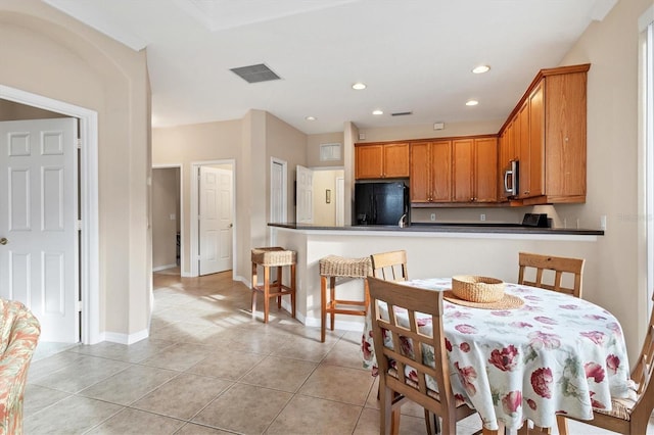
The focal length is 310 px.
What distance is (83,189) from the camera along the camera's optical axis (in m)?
2.84

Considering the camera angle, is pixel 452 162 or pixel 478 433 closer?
pixel 478 433

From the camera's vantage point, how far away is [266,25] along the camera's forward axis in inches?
104

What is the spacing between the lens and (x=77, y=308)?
287 centimetres

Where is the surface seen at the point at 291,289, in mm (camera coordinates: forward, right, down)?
(3566, -405, 827)

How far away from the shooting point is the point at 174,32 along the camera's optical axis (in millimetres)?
2771

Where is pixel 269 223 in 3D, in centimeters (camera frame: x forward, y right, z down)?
(475, -88, 9)

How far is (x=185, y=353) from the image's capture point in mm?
2701

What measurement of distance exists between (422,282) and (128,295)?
264 centimetres

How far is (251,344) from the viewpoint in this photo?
2881 mm

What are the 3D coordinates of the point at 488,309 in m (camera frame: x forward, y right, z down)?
(1.44, 0.75, 0.43)

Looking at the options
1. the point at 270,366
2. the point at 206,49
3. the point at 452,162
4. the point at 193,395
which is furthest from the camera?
the point at 452,162

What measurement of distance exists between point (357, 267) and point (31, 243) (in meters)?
2.99

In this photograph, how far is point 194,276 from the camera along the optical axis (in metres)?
5.71

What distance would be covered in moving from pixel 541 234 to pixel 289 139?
13.8 feet

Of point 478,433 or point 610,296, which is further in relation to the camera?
point 610,296

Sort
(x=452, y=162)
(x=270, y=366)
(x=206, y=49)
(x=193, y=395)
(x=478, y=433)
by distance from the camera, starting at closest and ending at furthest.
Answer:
(x=478, y=433) < (x=193, y=395) < (x=270, y=366) < (x=206, y=49) < (x=452, y=162)

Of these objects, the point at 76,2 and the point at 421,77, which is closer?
the point at 76,2

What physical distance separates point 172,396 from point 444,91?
4.31m

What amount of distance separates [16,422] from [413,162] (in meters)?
5.32

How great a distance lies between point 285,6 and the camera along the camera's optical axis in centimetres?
249

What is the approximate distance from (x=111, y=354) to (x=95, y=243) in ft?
3.30

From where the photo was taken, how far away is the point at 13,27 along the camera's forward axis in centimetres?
230
